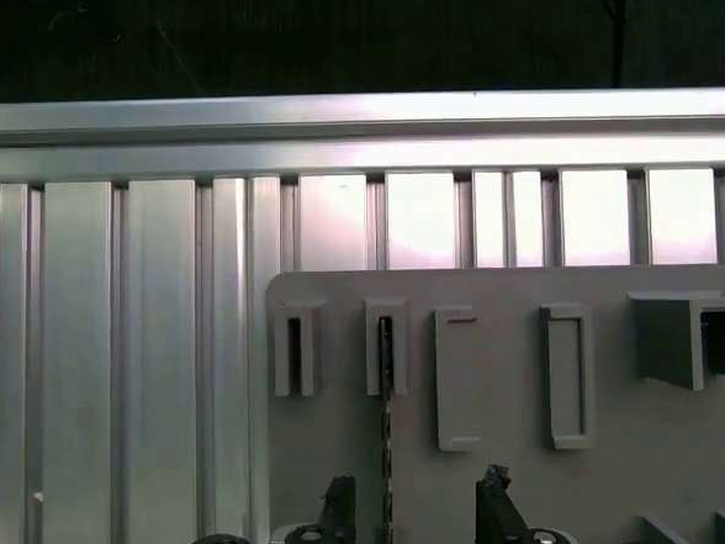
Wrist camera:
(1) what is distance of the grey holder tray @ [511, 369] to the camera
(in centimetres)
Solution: The grey holder tray @ [511, 369] sits about 21.0 centimetres away.
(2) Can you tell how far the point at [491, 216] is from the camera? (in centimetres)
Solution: Estimated at 22.0 centimetres.
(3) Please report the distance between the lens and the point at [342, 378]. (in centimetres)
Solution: 21.3 centimetres.
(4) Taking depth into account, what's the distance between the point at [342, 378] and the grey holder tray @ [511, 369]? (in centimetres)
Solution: Roughly 7.4 centimetres.
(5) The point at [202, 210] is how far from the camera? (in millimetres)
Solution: Close to 227 millimetres.
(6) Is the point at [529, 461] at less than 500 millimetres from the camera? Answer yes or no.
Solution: Yes.
